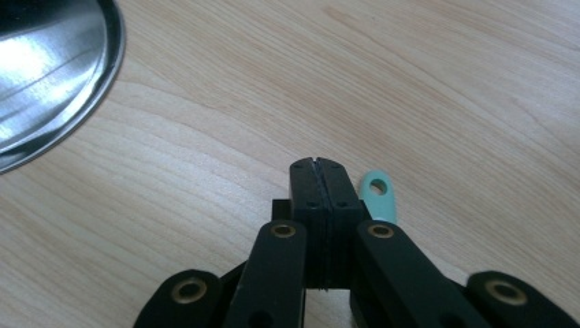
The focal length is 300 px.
Judging from the image, how far is point (81, 219) from the pale wood-grain table at pixel (443, 82) (metres)? Roughly is fine. Answer in JSON. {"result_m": 0.19}
camera distance: point (81, 219) less than point (311, 101)? Answer in JSON. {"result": true}
camera to the pale wood-grain table at pixel (443, 82) distance pls
Report lengths in metres. Roughly is fine. Answer in JSON. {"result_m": 0.16}
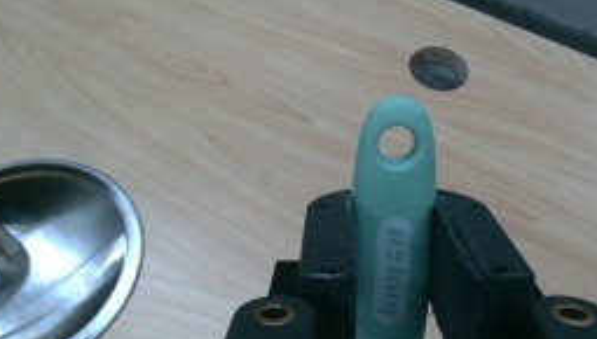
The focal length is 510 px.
Judging from the image, how far is point (195, 291) from point (558, 167) (metres)? Roughly is fine. Answer in JSON. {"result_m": 0.27}
camera distance: the pale green spatula at pixel (389, 307) less than point (69, 267)? Answer in JSON. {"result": true}
camera to point (258, 59) distance pls
Report lengths in metres. Roughly is fine. Answer in JSON. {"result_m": 0.42}
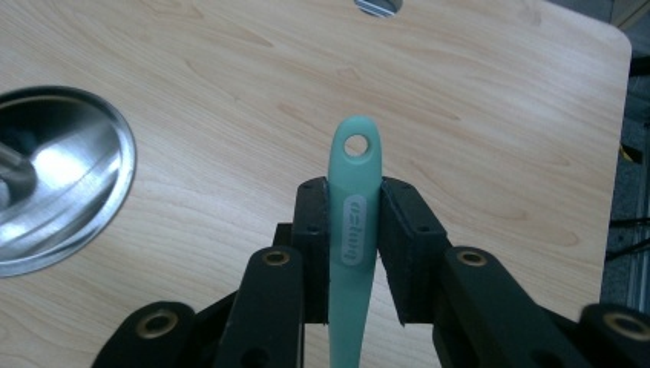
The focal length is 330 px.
Judging from the image, how far is point (221, 149) from point (238, 276) (metres)? Roughly is fine. Answer in JSON. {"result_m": 0.10}
camera distance: point (647, 224) less than the mint-green silicone handle at pixel (353, 200)? Answer in JSON. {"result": false}
camera to point (560, 166) distance pls
Report lengths in metres. Roughly is fine. Answer in JSON. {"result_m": 0.27}
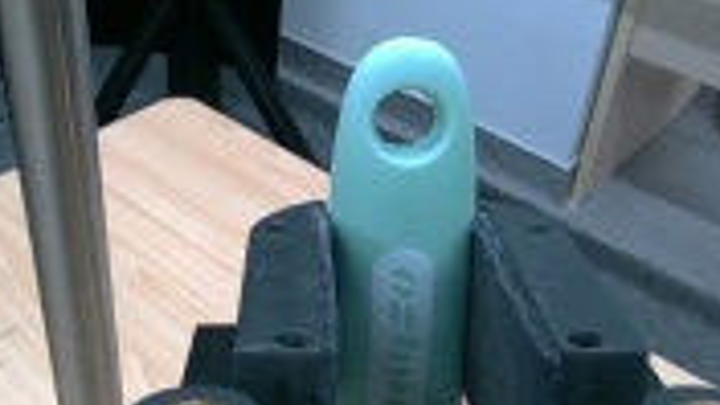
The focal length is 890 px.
Judging from the image, how far is the handle at pixel (398, 325) from point (30, 349) (metres)? Roughly is fine. Answer in JSON. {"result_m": 0.49}
camera distance: point (30, 349) less than point (505, 374)? Answer in JSON. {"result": false}
camera to the handle at pixel (398, 325) distance pls
Report lengths in metres. Roughly is fine. Answer in JSON. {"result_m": 0.11}
